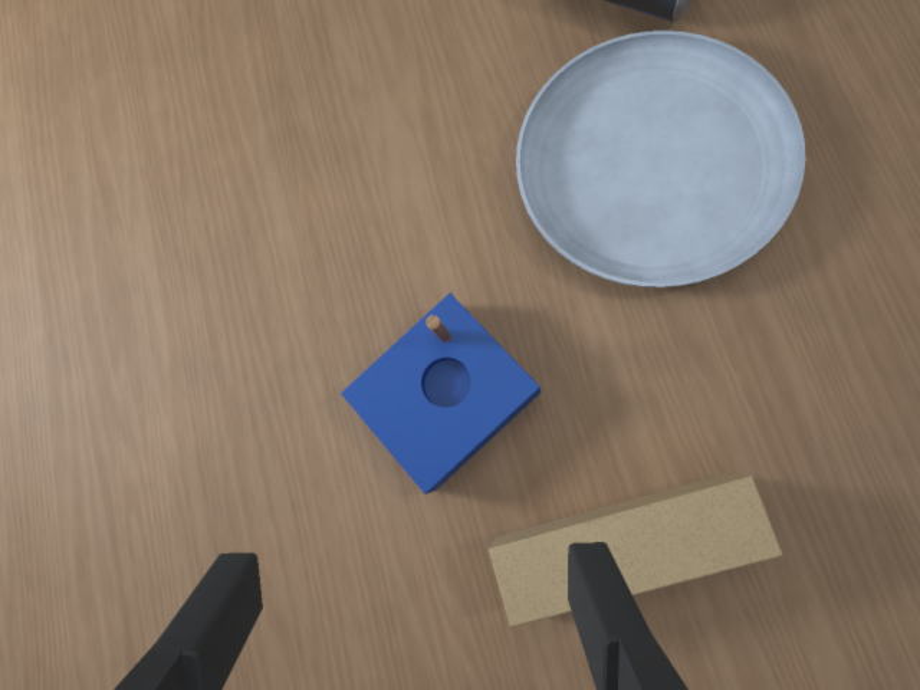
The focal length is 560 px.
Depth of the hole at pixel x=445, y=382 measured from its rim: 1.2 cm
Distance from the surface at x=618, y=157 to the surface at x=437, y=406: 22.6 cm
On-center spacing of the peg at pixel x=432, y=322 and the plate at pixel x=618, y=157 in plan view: 19.5 cm
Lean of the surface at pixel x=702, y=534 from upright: 90 degrees
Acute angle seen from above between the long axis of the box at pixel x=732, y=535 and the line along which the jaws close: 14 degrees
